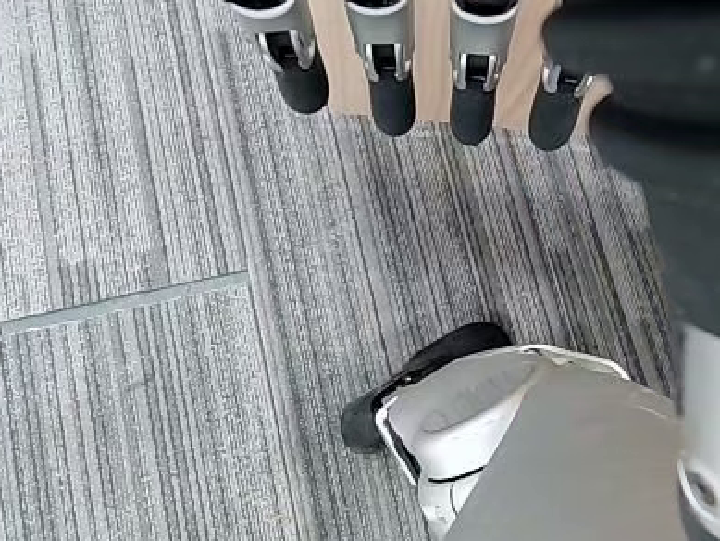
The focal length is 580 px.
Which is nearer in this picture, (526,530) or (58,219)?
(526,530)

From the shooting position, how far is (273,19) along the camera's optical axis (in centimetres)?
14.4

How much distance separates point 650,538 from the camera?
109 millimetres

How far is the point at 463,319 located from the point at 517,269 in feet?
0.25

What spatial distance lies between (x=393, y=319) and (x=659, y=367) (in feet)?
0.90

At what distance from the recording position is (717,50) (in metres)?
0.04

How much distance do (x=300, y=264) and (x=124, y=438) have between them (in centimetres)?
22.8

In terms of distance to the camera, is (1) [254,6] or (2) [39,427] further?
(2) [39,427]

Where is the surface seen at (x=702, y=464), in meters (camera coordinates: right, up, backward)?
(0.047, -0.027, -0.074)

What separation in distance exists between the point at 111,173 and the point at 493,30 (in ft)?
1.81

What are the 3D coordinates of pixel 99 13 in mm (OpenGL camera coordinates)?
(-277, 276, -656)

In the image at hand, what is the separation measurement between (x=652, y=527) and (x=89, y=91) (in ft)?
2.20

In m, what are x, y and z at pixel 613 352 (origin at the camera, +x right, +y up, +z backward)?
(0.256, -0.083, -0.555)

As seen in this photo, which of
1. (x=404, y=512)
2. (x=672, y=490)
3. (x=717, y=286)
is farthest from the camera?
(x=404, y=512)

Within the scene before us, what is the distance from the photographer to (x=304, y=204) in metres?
0.60

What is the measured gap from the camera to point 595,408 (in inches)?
7.82

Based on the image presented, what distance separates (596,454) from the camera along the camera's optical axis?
16.2 cm

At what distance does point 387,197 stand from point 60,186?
12.90 inches

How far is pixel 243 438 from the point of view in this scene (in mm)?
562

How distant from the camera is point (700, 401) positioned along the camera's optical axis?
6.9 cm

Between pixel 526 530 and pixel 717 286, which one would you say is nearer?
pixel 717 286

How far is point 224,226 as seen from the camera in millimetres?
603

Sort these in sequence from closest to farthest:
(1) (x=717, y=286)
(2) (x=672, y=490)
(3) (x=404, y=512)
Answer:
(1) (x=717, y=286), (2) (x=672, y=490), (3) (x=404, y=512)
